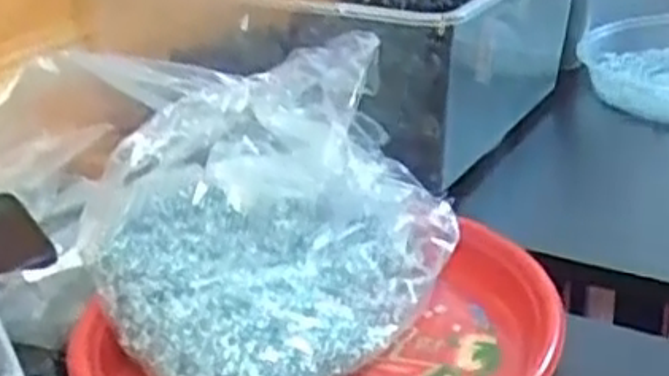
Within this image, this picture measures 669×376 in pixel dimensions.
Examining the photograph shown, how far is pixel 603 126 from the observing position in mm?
809

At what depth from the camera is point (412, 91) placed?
2.124 ft

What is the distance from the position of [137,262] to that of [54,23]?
275 millimetres

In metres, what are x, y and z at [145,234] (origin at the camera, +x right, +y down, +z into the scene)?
(-0.099, 0.024, 0.520)

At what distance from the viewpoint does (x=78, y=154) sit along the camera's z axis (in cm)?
69.5

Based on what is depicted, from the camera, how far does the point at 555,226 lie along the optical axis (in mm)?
944

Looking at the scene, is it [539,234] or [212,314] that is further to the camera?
[539,234]

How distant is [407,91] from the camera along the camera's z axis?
0.641 meters

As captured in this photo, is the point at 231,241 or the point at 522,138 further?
the point at 522,138

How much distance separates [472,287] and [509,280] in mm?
26

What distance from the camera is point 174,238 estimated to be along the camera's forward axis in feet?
1.707

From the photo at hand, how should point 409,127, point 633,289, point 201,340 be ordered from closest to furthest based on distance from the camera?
point 201,340, point 633,289, point 409,127

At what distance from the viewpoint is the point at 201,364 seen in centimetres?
44.8

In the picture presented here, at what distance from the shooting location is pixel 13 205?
599 millimetres

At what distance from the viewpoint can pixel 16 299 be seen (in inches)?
20.51

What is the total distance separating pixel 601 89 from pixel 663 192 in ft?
0.390

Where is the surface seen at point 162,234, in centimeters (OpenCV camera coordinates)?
(-9.0, 2.4, 52.2)

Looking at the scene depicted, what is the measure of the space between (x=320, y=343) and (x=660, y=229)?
1.868 ft

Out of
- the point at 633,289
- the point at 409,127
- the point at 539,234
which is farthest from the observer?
the point at 539,234

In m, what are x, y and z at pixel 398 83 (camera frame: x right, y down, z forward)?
(0.042, -0.070, 0.632)

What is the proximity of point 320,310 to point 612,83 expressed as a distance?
466mm

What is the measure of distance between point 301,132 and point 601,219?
1.573 feet
